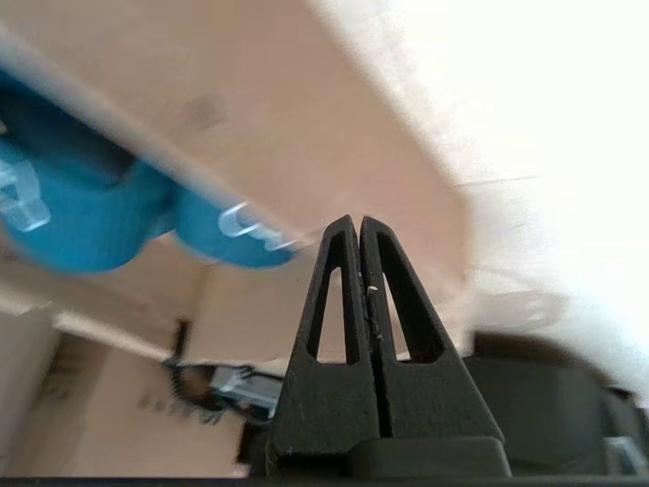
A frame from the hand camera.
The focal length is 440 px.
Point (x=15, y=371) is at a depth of 75.4cm.
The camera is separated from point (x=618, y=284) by 41.6cm.
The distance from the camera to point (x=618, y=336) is 52.8cm.
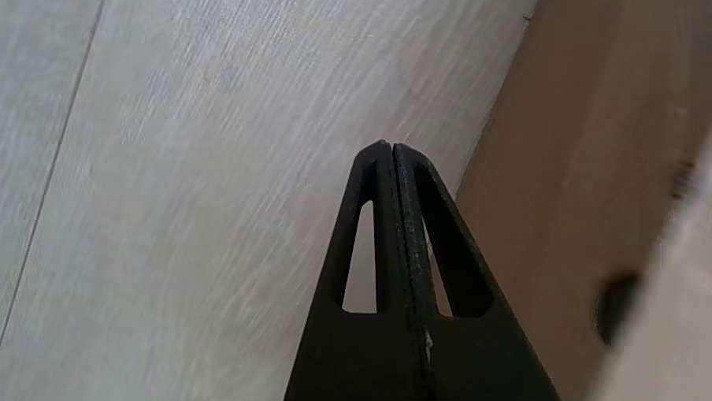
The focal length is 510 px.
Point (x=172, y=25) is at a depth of 28.4cm.
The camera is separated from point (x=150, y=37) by 28.6cm.
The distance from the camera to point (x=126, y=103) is 30.1cm.
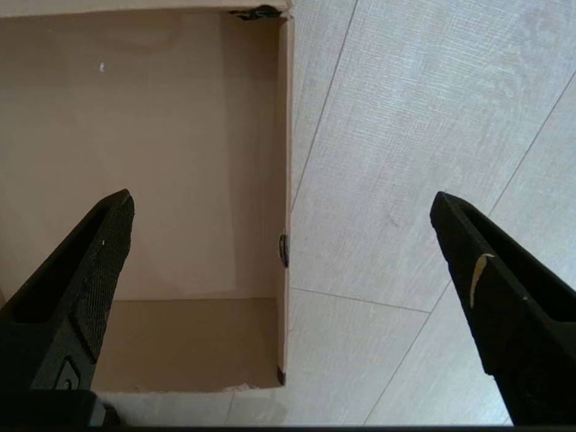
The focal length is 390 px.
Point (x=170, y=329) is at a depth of 40.2cm.
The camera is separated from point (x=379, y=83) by 34.7cm.
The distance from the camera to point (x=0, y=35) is 30.9cm.
